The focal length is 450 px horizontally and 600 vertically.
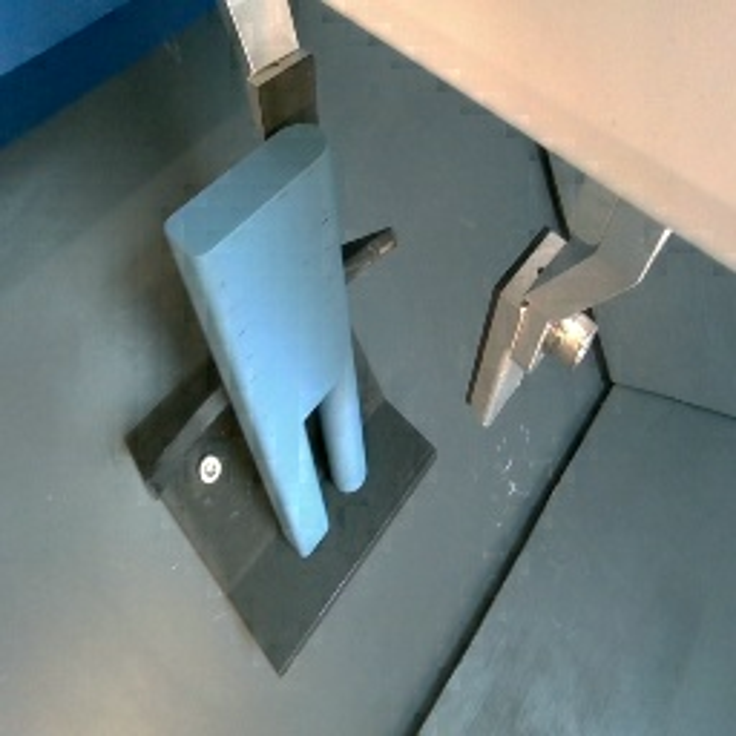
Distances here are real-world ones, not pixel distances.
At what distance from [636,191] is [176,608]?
0.742 ft

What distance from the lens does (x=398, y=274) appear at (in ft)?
0.928

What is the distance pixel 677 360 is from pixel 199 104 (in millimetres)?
399

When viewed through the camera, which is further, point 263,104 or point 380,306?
point 380,306

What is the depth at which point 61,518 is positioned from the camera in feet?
0.626

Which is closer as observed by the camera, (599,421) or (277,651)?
(277,651)

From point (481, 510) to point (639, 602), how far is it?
12.7cm

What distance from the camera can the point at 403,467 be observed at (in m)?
0.250

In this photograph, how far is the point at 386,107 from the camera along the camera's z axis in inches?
10.85

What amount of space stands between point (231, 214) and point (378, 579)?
0.693ft

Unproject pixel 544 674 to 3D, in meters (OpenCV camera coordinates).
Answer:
(0.127, 0.157, 0.304)

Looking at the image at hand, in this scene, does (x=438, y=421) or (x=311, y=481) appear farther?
(x=438, y=421)

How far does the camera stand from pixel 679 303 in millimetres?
366

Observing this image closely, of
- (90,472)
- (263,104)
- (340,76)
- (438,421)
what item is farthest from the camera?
(438,421)

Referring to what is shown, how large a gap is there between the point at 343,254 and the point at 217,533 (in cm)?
11.9

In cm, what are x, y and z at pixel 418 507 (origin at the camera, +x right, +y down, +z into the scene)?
(3.9, 6.9, 29.6)

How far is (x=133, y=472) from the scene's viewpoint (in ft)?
0.674

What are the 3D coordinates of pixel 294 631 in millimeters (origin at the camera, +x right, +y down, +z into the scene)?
(-31, 95, 214)

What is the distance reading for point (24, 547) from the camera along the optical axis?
18.4cm

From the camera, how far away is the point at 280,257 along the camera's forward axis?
133mm

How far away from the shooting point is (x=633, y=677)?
0.306m

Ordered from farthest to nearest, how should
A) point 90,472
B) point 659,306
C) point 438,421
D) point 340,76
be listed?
point 659,306
point 438,421
point 340,76
point 90,472

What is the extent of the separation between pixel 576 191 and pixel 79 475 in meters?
0.362
